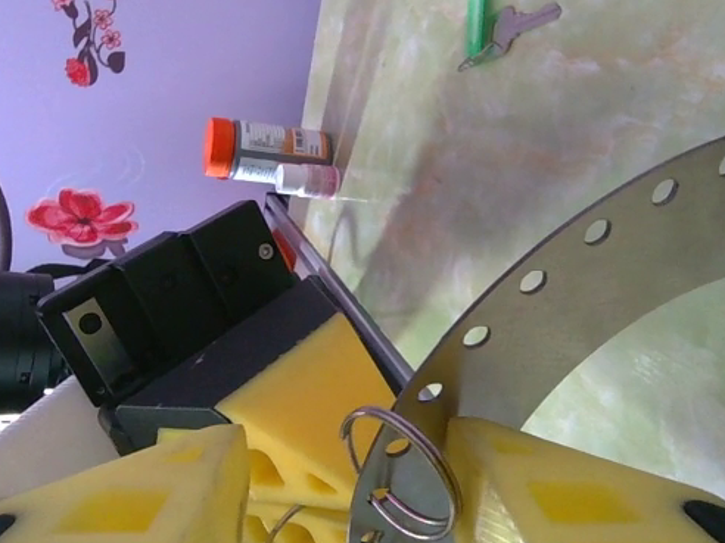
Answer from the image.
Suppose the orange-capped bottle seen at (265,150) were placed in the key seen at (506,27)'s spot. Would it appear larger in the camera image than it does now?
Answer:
yes
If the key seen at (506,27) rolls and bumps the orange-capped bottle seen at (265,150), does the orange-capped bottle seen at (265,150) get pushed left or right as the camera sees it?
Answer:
left
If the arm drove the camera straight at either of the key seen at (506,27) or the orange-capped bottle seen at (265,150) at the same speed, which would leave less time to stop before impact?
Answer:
the key
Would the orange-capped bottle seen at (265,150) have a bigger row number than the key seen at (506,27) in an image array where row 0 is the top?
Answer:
yes
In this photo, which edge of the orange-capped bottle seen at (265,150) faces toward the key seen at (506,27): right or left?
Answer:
right
